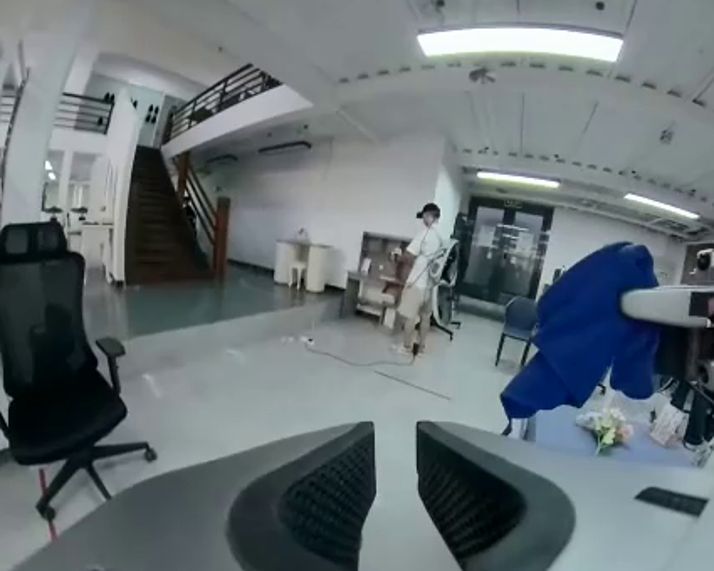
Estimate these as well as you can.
Depth comparison of the person at column 422, row 274 and the surface at column 338, row 301: the farther is the surface at column 338, row 301.
The range from the camera to the surface at column 439, row 165 is 3.2m.
The z-distance from the camera to the surface at column 449, row 375 is 2.3m.
The distance from the camera to the surface at column 242, row 264 comes out to 5.6m.
Along the camera's viewing axis, the surface at column 299, row 170 is 4.5m out.
The direct distance between the person at column 422, row 274 and the surface at column 338, row 301 works out to 1.4m.
The camera sees the surface at column 434, row 172 at a depth of 3.2m.
The distance from the camera to the surface at column 624, row 235 is 3.2m.
